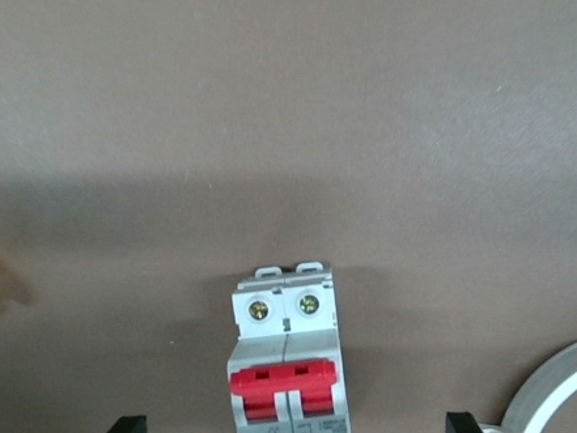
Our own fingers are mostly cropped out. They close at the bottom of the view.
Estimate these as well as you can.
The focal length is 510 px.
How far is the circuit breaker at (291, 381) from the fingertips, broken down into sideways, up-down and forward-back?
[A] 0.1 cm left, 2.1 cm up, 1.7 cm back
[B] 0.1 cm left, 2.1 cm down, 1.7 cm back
[A] 0.1 cm left, 2.1 cm up, 1.7 cm back
